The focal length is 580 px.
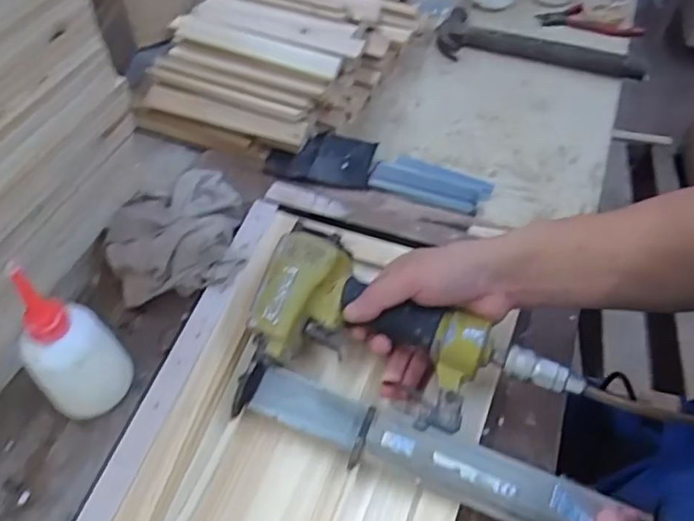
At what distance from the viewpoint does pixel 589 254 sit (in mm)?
448

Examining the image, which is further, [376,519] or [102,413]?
[102,413]

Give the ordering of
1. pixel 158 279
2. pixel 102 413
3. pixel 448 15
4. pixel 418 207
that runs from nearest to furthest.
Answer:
pixel 102 413, pixel 158 279, pixel 418 207, pixel 448 15

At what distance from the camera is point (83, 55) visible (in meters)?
0.480

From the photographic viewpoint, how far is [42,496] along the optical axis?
1.480 ft

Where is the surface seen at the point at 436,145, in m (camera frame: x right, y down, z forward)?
(0.107, -0.138, 0.693)

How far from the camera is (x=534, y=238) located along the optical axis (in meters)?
0.449

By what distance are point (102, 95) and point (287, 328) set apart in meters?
0.266

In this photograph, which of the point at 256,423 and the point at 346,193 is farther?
the point at 346,193

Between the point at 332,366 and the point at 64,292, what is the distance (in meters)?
0.290

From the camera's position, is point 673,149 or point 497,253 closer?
point 497,253

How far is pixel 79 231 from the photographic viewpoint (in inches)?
21.50

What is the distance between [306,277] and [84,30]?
27.3 centimetres

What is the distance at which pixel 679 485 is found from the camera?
421 mm

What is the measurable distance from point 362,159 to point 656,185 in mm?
1283

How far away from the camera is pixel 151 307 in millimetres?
551

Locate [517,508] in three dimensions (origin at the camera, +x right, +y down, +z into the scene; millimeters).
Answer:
(116, 168, 405)

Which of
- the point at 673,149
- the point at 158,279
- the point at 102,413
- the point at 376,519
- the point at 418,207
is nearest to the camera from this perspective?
the point at 376,519

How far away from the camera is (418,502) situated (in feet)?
1.406

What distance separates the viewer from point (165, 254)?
1.764 ft

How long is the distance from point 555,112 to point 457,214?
22.0 centimetres

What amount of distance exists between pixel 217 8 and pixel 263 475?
1.767 feet

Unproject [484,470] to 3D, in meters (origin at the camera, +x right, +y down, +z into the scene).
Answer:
(0.096, 0.147, 0.417)
